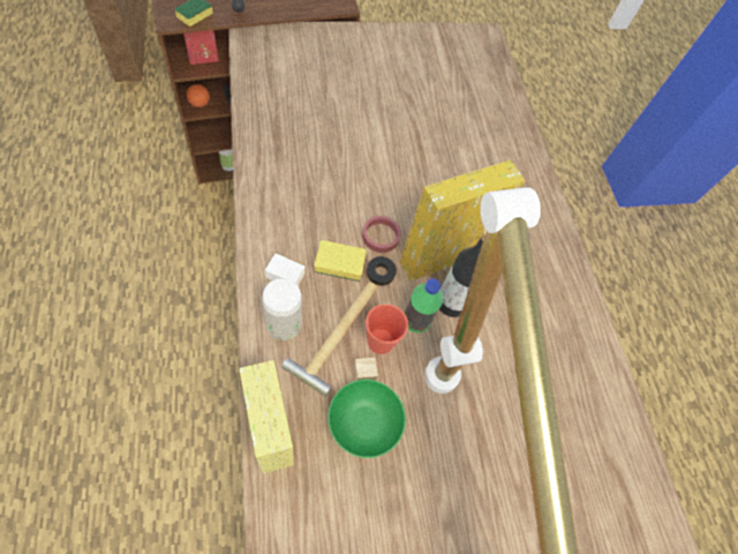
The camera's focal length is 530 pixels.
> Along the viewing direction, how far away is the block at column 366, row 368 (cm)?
111.0 cm
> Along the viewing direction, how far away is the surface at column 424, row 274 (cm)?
126.5 cm
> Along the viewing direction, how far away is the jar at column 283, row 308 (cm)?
103.1 cm
